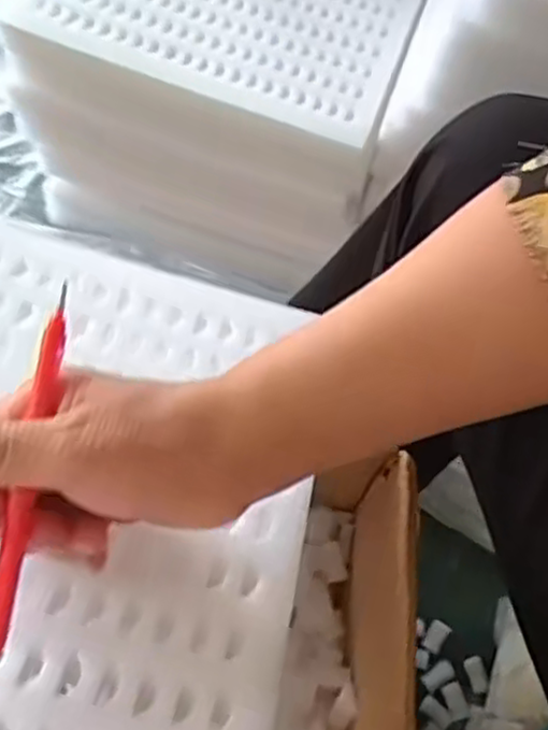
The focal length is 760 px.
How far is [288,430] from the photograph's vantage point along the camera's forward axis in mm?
291

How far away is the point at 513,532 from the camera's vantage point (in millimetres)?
451

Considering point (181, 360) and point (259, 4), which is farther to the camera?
point (259, 4)

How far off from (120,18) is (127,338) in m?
0.414

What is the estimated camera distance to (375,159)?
26.72 inches

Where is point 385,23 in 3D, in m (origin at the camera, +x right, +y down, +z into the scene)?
(0.111, -0.338, 0.754)

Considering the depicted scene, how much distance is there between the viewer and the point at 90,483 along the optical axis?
275 mm

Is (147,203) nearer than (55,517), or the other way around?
(55,517)

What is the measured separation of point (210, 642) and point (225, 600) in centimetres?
1.9

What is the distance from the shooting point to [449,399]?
299mm

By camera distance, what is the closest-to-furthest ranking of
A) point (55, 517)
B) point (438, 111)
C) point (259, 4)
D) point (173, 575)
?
1. point (55, 517)
2. point (173, 575)
3. point (438, 111)
4. point (259, 4)

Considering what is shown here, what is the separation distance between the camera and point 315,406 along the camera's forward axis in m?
0.290

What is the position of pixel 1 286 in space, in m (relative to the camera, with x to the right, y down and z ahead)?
(-0.149, -0.043, 0.435)

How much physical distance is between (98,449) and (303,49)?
1.831 ft

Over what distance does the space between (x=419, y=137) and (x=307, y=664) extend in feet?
1.373

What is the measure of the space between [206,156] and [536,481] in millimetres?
447

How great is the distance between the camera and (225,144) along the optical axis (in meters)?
0.711

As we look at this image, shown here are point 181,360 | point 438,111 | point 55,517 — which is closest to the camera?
point 55,517

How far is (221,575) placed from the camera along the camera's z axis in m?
0.346

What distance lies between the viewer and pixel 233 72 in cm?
69.1

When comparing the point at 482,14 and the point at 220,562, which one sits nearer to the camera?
the point at 220,562

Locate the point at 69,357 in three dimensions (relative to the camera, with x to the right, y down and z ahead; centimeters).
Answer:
(-10.8, -0.4, 41.8)

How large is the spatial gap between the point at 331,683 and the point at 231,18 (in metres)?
0.589
